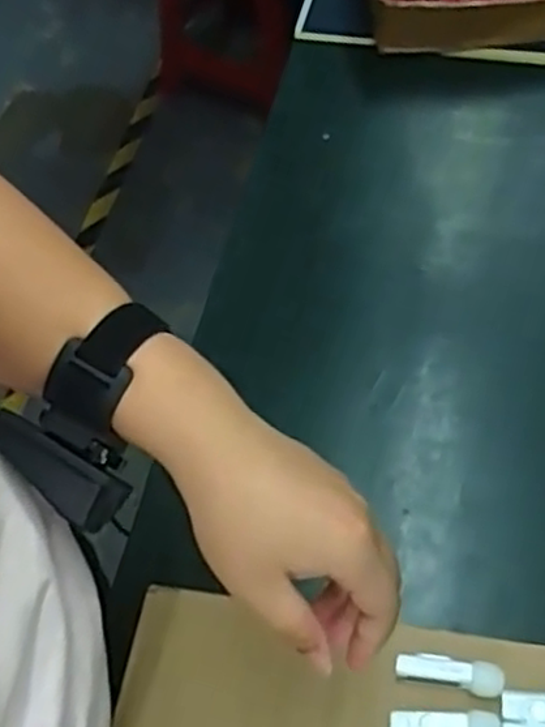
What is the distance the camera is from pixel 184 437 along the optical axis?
37.4 cm

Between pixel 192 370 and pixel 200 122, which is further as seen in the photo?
pixel 200 122

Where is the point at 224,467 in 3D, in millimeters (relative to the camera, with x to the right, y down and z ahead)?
(-20, 45, 370)

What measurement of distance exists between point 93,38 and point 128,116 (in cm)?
30.0

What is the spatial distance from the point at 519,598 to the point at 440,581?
0.184 feet

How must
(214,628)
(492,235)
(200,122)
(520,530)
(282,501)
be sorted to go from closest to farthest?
(282,501), (214,628), (520,530), (492,235), (200,122)

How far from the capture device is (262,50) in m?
1.645

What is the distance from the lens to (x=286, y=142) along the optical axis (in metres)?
0.846

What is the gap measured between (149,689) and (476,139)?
57.7 cm

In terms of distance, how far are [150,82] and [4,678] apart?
71.65 inches

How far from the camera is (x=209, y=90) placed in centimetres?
180.0

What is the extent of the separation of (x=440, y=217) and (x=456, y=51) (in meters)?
0.225

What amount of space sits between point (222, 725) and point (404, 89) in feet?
2.091

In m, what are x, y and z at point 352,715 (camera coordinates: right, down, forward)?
(0.049, 0.211, 0.517)

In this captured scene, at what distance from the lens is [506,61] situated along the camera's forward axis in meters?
0.855

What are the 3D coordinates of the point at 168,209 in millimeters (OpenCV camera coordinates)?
(-224, -336, 1789)

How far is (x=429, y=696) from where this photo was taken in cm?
51.2

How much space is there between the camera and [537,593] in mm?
587

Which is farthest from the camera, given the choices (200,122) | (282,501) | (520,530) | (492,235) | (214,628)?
(200,122)

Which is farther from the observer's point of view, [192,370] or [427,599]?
[427,599]

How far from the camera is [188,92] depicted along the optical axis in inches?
72.87

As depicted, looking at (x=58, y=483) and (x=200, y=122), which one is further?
(x=200, y=122)

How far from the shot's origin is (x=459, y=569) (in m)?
0.602
